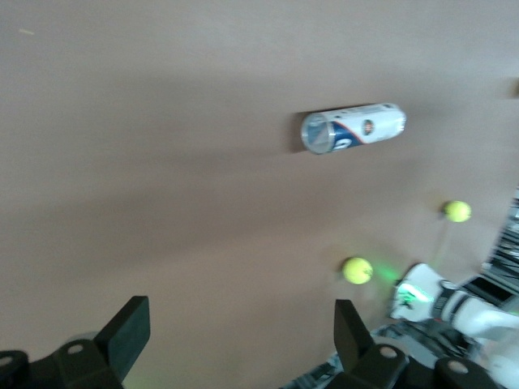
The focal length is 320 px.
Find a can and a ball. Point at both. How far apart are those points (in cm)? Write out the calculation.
Can: pixel (328, 131), depth ≈ 54.0 cm
Ball: pixel (358, 271), depth ≈ 79.2 cm
Difference across the image ≈ 32.5 cm
Depth difference = 79.2 - 54.0 = 25.2 cm
Distance = sqrt(difference across the image^2 + depth difference^2) = sqrt(32.5^2 + 25.2^2) = 41.1 cm
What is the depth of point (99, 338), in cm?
11.7
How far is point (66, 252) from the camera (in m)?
0.438
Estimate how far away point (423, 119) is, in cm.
79.4
